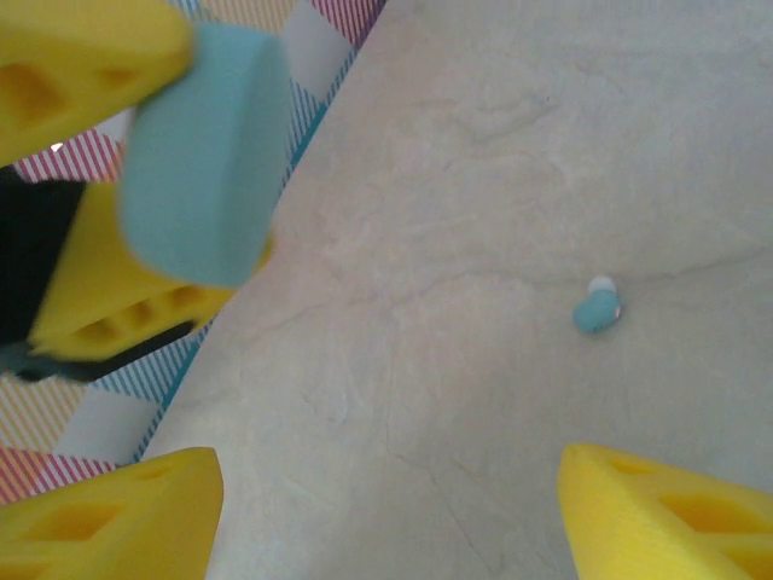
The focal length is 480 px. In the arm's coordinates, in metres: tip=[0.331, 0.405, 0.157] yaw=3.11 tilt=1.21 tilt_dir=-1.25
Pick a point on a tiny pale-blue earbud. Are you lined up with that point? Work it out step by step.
Tiny pale-blue earbud: at (599, 311)
Spot straight below the gripper: (643, 542)
Offset right in the image ≈ 0.014 m, ignoring height (the point only appears left of the landing spot because of the viewpoint)
Offset up in the image ≈ 0.091 m
Image right, in the arm's axes = (cos(yaw), sin(yaw)) = (cos(3.11), sin(3.11)) = (-1.000, 0.032)
Image up, in the arm's axes = (-sin(yaw), cos(yaw)) = (-0.032, -1.000)
Move = offset right × image right + offset up × image up = 0.014 × (-1.000, 0.032) + 0.091 × (-0.032, -1.000) = (-0.017, -0.091) m
Goal = tip + move = (0.331, 0.405) + (-0.017, -0.091) = (0.314, 0.314) m
Distance to move = √((-0.017)² + (-0.091)²) = 0.093 m
Lined up (within 0.02 m)? 0.093 ≥ 0.02, so no
